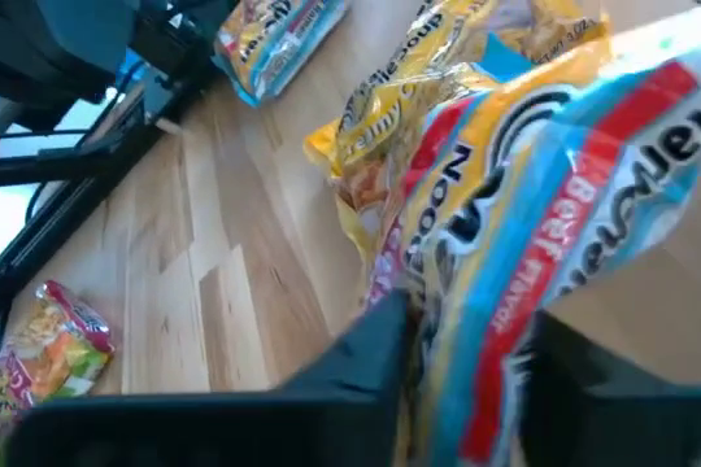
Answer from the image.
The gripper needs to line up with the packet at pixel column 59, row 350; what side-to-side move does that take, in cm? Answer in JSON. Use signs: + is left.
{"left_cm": 26}
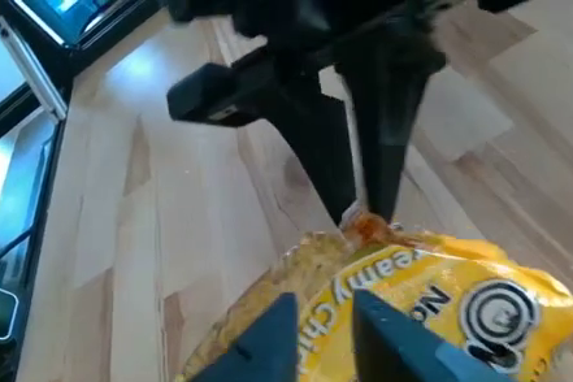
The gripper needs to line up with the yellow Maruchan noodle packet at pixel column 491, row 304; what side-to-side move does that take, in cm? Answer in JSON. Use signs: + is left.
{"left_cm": -6}
